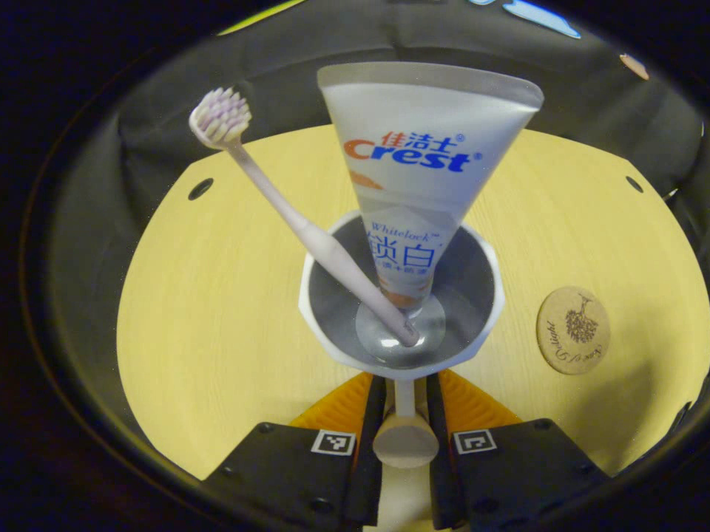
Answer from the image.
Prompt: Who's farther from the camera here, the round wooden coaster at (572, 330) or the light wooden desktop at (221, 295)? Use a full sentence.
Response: From the camera's viewpoint, the farther of the round wooden coaster at (572, 330) and the light wooden desktop at (221, 295) is the light wooden desktop.

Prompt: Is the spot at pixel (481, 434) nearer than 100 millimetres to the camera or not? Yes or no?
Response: Yes.

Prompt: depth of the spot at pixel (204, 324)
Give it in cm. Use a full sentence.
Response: The range from the camera to the spot at pixel (204, 324) is 21.6 centimetres.

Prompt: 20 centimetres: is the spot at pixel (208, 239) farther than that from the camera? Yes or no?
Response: Yes.

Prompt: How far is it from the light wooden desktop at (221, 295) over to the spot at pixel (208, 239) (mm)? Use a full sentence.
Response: Measured point to point, the light wooden desktop at (221, 295) and the spot at pixel (208, 239) are 109 millimetres apart.

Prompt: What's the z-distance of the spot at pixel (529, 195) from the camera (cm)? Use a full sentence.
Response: From where the picture was taken, the spot at pixel (529, 195) is about 23.4 centimetres away.

